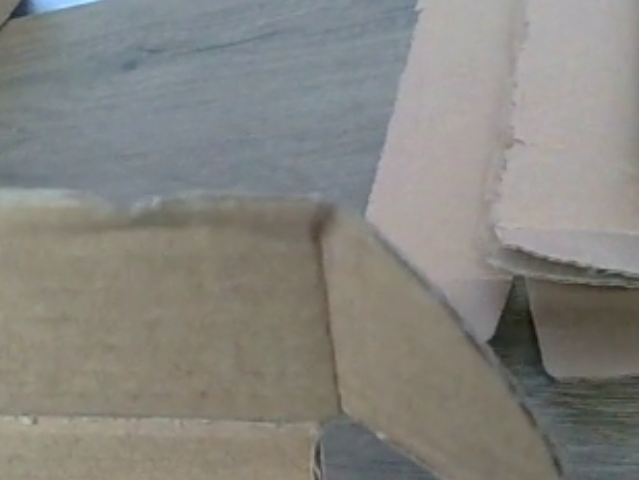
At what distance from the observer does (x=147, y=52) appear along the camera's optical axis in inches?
19.34

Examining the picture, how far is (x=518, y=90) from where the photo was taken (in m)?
0.326

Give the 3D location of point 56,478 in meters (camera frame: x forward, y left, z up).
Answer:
(0.097, 0.033, -0.030)

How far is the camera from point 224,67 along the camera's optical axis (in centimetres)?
44.8

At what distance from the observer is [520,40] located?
1.177 feet

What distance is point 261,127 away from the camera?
0.394 metres

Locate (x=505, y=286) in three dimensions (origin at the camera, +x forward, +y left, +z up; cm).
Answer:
(26.4, -6.1, -1.6)

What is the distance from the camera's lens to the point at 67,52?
533 mm

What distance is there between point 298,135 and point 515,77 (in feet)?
0.331

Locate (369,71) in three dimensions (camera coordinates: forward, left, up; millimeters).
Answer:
(397, -24, 79)

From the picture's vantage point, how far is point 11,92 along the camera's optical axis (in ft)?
1.694

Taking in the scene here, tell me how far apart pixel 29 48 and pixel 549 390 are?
447 mm

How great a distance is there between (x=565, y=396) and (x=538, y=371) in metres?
0.012

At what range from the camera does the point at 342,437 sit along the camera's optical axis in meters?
0.249

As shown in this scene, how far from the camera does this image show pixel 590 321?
9.31 inches
